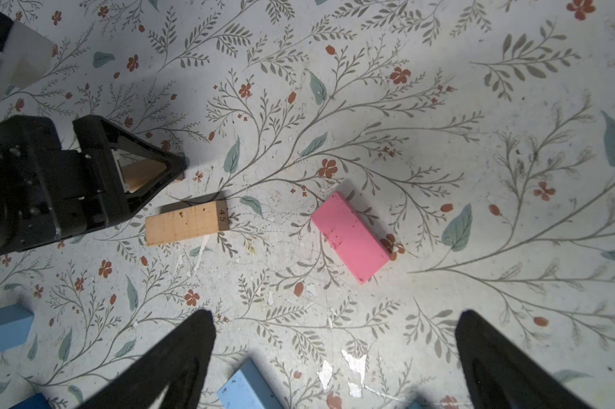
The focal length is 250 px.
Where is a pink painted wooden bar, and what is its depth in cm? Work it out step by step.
Pixel: (350, 238)
Endpoints: (323, 203), (377, 271)
Apparent size = √((377 − 323)² + (271 − 203)²) = 87 px
Real size ≈ 6.0 cm
Distance from the camera = focal length × real size ÷ apparent size = 250 × 6.0 ÷ 87 = 17.2 cm
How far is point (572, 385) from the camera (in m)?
0.156
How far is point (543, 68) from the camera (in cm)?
17.7
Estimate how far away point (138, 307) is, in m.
0.235
